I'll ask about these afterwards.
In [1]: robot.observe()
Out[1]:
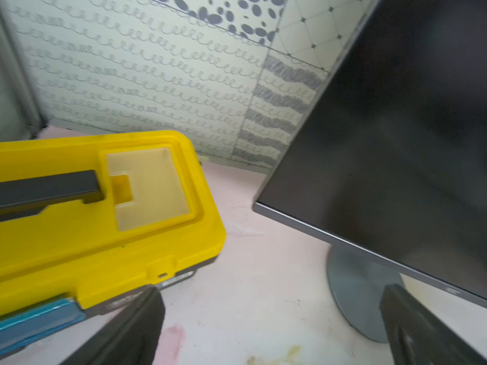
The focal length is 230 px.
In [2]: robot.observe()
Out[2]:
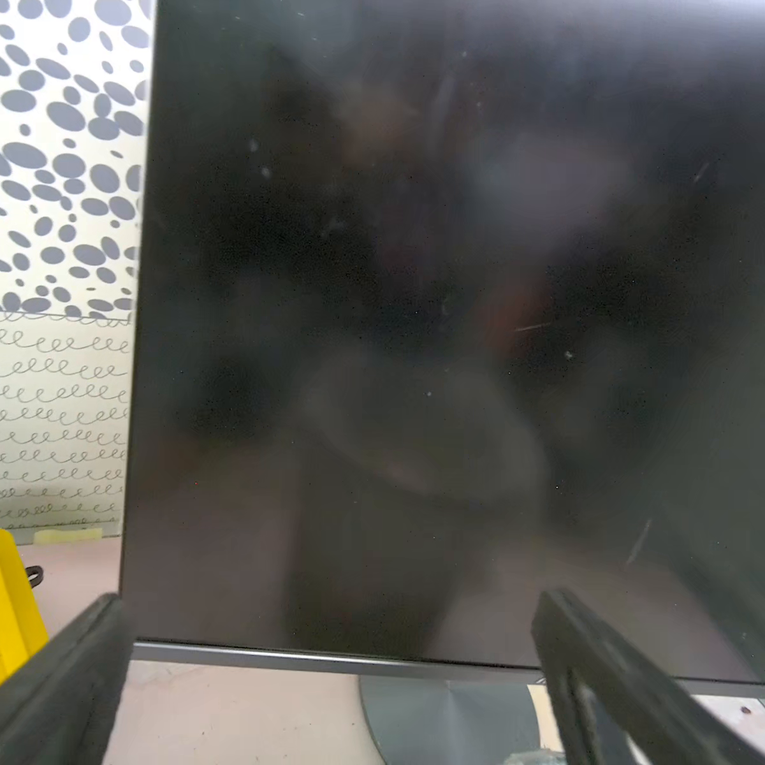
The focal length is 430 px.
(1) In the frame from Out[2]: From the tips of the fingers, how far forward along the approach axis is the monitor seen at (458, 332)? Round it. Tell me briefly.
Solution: Around 0.10 m forward.
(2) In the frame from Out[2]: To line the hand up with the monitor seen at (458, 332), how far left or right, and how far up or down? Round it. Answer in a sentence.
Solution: Move the gripper 0.05 m to the right and 0.02 m up.
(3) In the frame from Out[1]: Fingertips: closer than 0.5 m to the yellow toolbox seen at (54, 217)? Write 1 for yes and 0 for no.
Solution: 1
